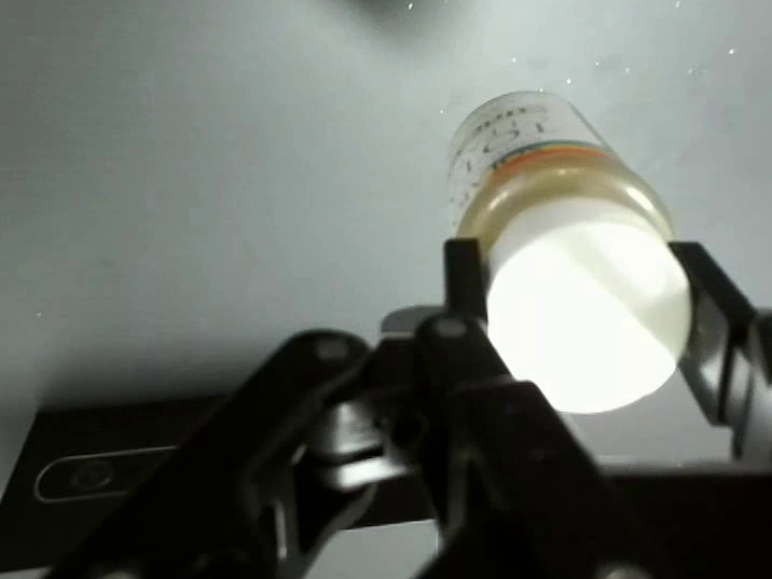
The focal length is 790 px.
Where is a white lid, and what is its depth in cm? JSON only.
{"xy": [587, 276], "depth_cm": 15.0}
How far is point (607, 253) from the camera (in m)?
0.150
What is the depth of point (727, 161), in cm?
42.1
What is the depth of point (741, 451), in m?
0.131
